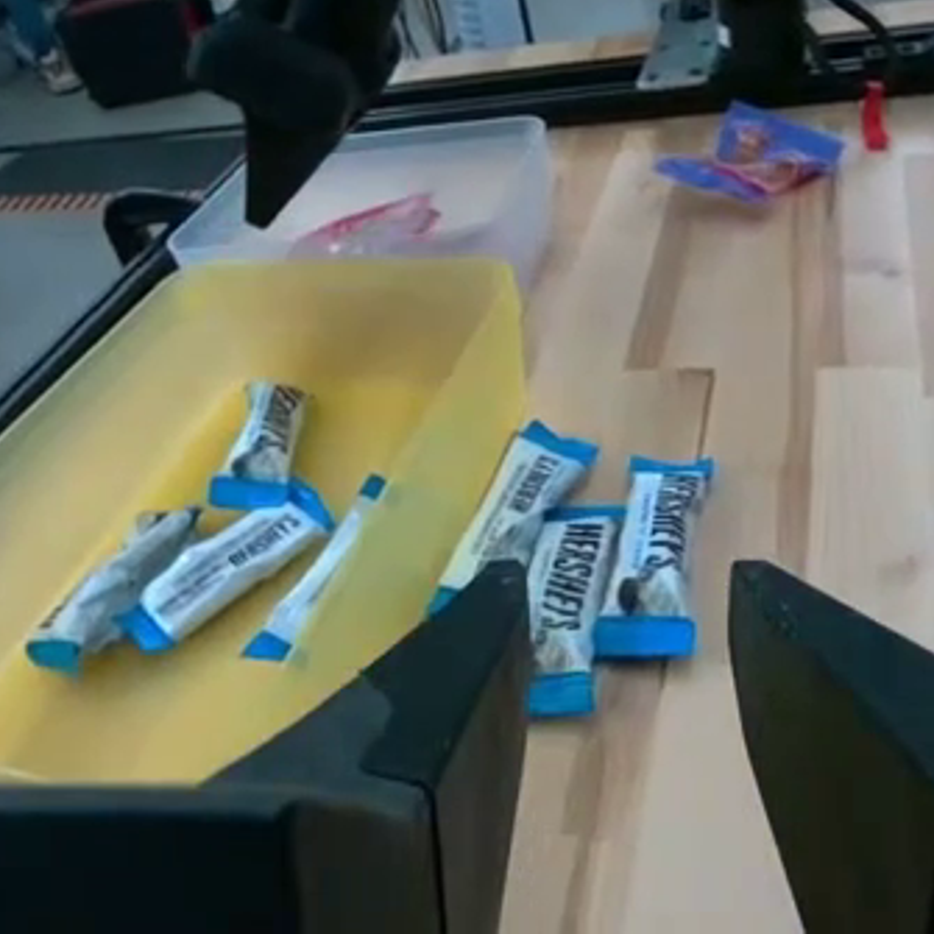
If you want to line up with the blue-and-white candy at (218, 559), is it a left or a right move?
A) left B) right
A
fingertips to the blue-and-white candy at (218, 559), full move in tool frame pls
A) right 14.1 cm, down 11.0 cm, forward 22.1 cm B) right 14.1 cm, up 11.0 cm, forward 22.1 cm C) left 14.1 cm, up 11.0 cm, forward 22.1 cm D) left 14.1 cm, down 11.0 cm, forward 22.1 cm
D
